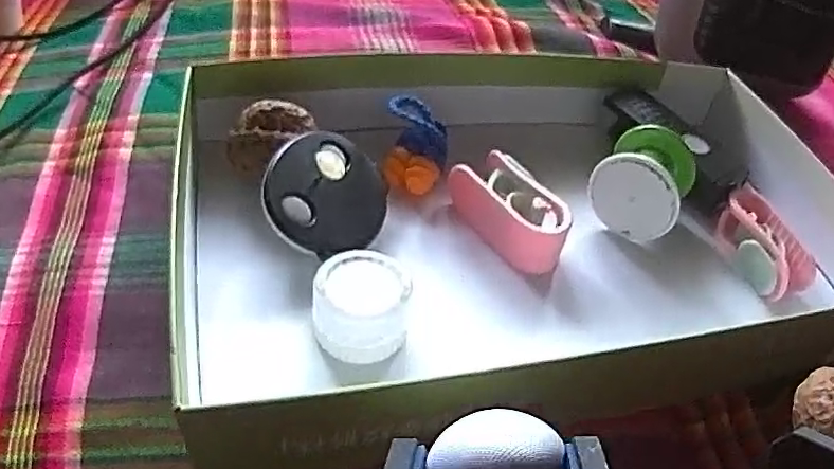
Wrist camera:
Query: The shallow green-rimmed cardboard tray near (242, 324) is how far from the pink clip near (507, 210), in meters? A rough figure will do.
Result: 0.09 m
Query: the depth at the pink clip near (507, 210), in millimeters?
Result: 207 mm
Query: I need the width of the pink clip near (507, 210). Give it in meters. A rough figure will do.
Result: 0.03 m
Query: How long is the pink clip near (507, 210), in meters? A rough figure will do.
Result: 0.05 m
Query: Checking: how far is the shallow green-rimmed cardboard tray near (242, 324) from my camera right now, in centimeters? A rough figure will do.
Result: 18 cm
